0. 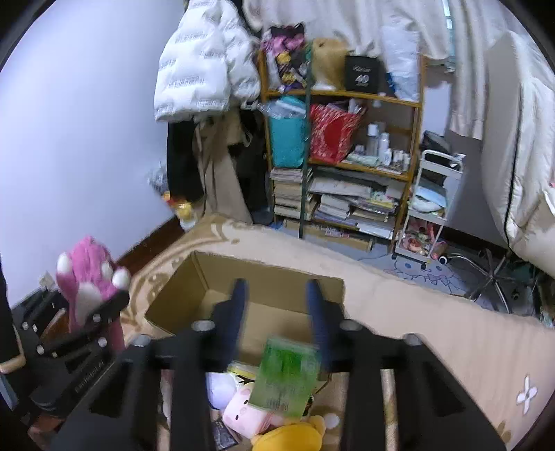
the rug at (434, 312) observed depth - 12.6 inches
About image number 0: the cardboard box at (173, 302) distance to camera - 11.4 inches
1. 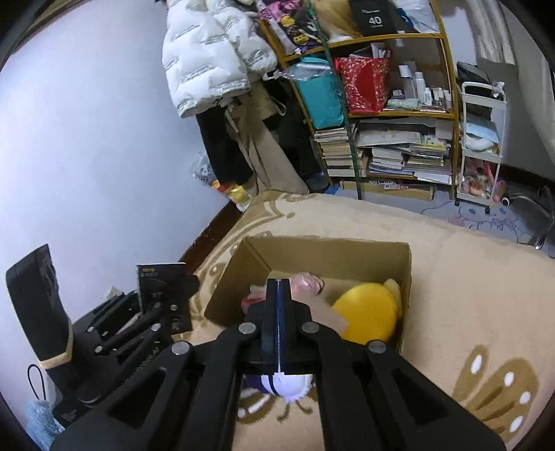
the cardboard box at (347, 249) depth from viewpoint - 10.6 inches
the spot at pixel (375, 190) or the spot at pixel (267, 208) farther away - the spot at pixel (375, 190)
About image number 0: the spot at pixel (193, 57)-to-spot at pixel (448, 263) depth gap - 13.3 inches
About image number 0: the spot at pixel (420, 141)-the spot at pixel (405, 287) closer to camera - the spot at pixel (405, 287)
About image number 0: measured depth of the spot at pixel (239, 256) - 19.3 inches
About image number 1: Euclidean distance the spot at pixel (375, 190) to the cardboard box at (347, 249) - 34.3 inches
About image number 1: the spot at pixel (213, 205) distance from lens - 51.9 inches
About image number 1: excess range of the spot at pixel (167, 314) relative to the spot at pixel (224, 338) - 3.1 inches
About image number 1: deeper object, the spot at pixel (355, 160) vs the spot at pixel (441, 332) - the spot at pixel (355, 160)
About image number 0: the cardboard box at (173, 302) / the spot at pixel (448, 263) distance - 49.0 inches
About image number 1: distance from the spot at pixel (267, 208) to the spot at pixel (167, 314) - 18.3 inches
